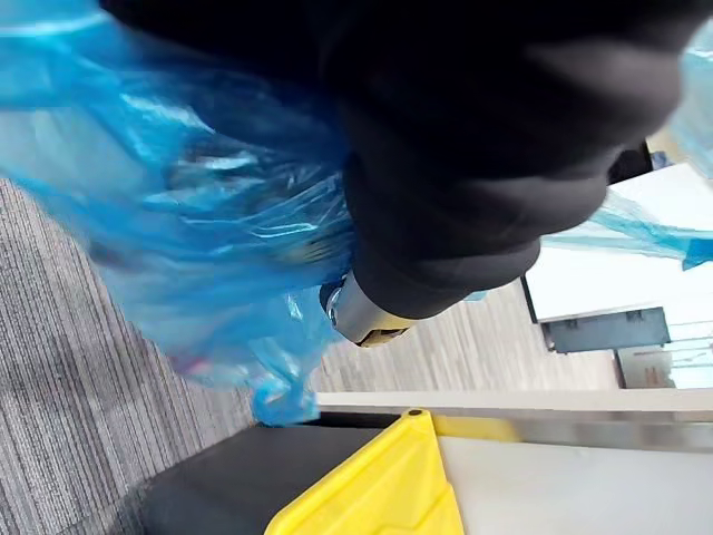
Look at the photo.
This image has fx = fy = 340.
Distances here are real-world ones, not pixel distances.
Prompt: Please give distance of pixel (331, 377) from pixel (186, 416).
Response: The distance from pixel (331, 377) to pixel (186, 416) is 0.35 m.

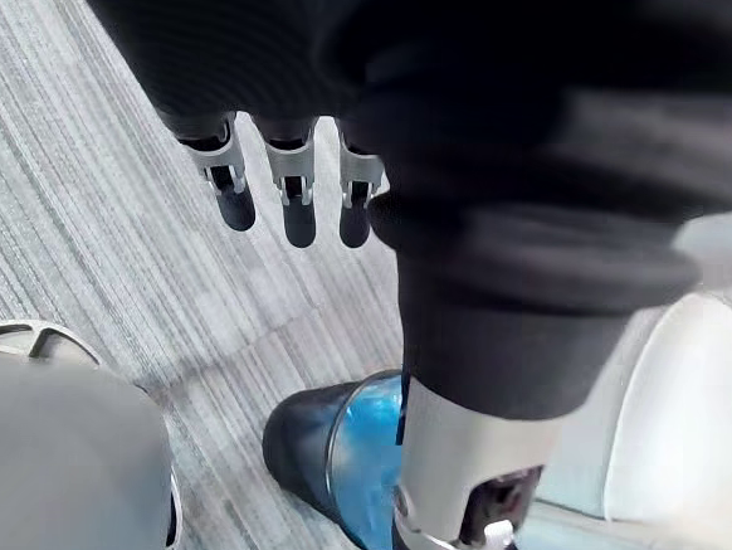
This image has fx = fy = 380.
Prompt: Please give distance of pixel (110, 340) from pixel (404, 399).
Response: The distance from pixel (110, 340) to pixel (404, 399) is 0.53 m.

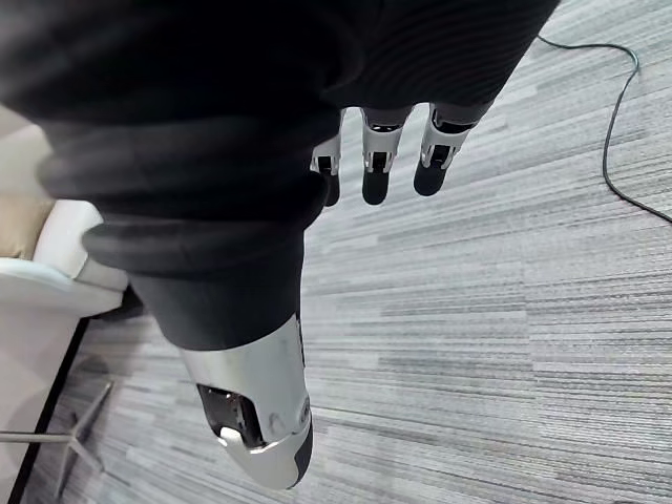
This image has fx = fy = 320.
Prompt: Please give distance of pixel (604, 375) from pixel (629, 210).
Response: The distance from pixel (604, 375) to pixel (629, 210) is 0.30 m.

